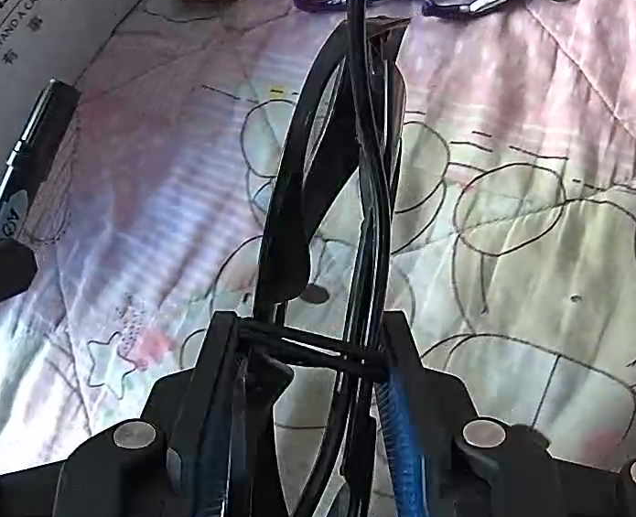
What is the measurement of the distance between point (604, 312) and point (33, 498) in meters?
0.161

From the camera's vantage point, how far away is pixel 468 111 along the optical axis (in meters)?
0.195

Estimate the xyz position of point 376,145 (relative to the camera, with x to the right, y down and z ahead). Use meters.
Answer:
(0.013, -0.025, 0.126)

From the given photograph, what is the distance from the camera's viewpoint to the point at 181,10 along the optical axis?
0.263 m

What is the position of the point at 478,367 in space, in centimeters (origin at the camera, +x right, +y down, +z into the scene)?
(5.0, 3.5, 17.2)

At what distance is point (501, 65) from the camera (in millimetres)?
195

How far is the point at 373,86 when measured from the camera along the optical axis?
0.412 ft

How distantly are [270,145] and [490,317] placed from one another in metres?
0.108

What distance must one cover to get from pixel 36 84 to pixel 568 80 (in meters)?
0.250

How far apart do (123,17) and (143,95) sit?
2.43 inches

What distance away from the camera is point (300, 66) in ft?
0.744

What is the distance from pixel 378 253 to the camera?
12.4cm

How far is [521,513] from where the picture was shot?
2.48 inches

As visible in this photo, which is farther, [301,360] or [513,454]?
[301,360]

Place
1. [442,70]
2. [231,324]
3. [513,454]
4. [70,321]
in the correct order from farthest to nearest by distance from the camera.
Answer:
[70,321] > [442,70] > [231,324] > [513,454]

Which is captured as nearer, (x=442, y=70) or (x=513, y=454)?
(x=513, y=454)

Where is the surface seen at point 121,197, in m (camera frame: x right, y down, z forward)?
(-0.088, -0.026, 0.241)

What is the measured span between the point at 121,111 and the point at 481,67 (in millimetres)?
169

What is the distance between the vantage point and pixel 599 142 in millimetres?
175

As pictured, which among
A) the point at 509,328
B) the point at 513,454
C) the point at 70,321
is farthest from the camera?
the point at 70,321

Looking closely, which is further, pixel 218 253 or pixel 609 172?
pixel 218 253

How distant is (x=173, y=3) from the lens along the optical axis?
266 mm

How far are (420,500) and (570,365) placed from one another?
11.0cm
